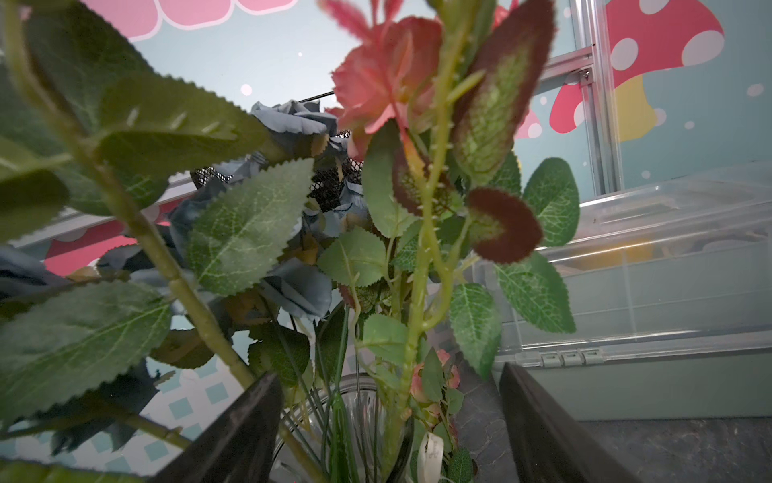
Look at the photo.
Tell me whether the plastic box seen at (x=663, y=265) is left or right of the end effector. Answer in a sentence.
In the photo, the plastic box seen at (x=663, y=265) is found to the right of the gripper.
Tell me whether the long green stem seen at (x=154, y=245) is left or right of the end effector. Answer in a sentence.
In the photo, the long green stem seen at (x=154, y=245) is found to the left of the gripper.
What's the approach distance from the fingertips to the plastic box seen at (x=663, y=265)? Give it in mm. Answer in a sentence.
Measured along the approach axis, the fingertips are short of the plastic box seen at (x=663, y=265) by 159 mm.
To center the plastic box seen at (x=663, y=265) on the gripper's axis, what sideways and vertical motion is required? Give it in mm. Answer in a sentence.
The sideways and vertical offset from the gripper's axis to the plastic box seen at (x=663, y=265) is 268 mm to the right and 57 mm down.
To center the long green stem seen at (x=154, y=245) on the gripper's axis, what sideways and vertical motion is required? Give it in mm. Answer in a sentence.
The sideways and vertical offset from the gripper's axis to the long green stem seen at (x=154, y=245) is 72 mm to the left and 48 mm up.
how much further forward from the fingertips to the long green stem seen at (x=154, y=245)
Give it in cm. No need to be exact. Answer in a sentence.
To be level with the long green stem seen at (x=154, y=245), the gripper must still advance 1 cm.
